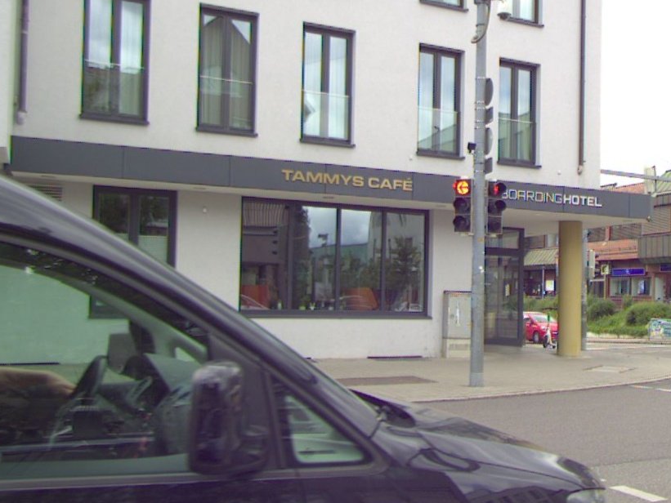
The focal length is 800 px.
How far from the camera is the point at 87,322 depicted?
1817 millimetres

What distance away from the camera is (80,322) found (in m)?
1.81

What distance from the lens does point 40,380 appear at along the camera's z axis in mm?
3048

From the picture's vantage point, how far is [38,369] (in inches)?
118

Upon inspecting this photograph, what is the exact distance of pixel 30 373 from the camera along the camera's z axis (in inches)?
114
